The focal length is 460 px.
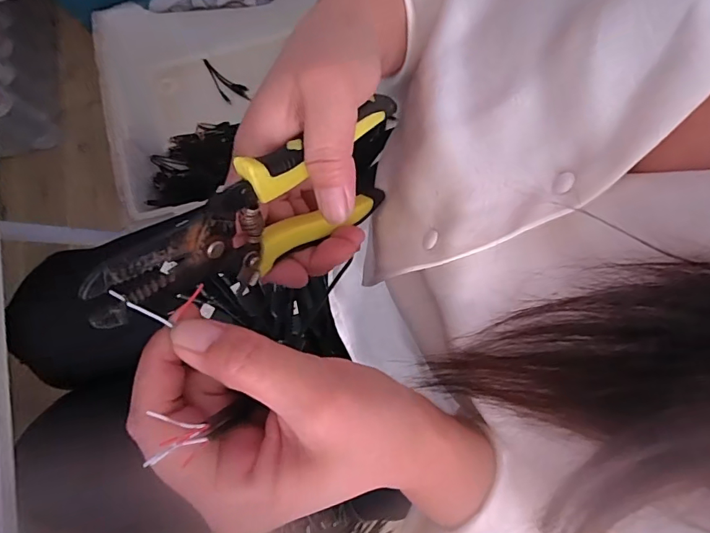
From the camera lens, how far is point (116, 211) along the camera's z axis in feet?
3.54

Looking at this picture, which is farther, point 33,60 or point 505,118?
point 33,60

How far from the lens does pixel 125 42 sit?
870mm

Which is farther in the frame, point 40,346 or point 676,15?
point 40,346

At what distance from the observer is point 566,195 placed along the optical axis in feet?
0.64

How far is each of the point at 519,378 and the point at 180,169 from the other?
77.7 centimetres

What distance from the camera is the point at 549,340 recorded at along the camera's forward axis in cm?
19.3

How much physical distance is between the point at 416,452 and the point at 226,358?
0.09 metres

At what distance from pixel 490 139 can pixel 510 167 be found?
0.062 ft

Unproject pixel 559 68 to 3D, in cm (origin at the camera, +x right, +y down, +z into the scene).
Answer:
(8.8, -8.4, 19.2)

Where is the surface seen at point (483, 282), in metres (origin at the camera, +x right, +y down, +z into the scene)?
(0.062, 0.008, 0.219)

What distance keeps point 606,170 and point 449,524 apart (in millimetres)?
173

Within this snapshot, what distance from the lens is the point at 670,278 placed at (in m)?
0.16

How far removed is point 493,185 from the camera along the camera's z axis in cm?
21.9

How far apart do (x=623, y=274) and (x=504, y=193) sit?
66 mm

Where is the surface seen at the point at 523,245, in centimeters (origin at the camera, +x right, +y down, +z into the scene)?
(7.7, -1.0, 20.5)

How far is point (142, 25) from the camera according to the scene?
86.3 cm

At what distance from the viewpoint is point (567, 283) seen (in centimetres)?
18.9

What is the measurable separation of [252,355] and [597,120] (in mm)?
162

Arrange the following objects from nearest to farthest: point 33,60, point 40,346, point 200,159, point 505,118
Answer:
point 505,118, point 40,346, point 200,159, point 33,60

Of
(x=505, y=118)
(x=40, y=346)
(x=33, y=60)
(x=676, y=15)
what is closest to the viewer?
(x=676, y=15)

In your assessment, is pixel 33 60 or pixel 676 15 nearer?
pixel 676 15

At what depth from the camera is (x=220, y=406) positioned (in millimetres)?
175
